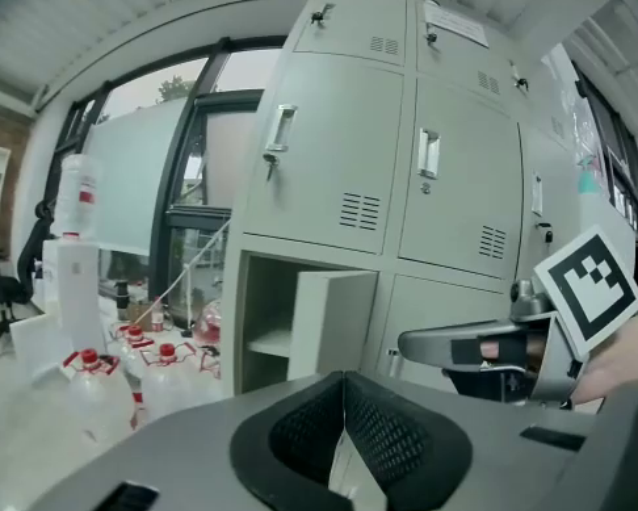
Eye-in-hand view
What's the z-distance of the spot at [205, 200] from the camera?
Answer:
Its depth is about 1.255 meters.
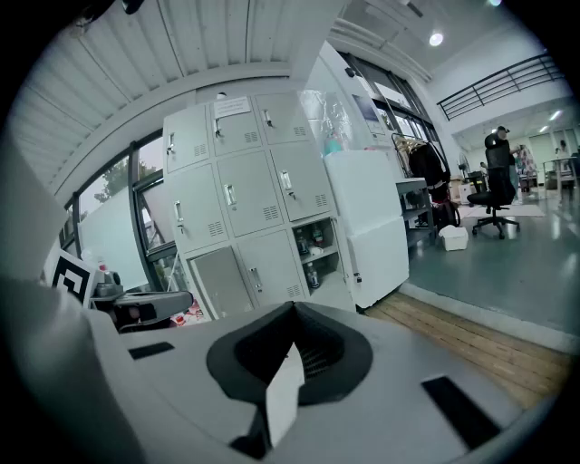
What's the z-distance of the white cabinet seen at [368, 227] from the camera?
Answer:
Its depth is about 0.799 meters.
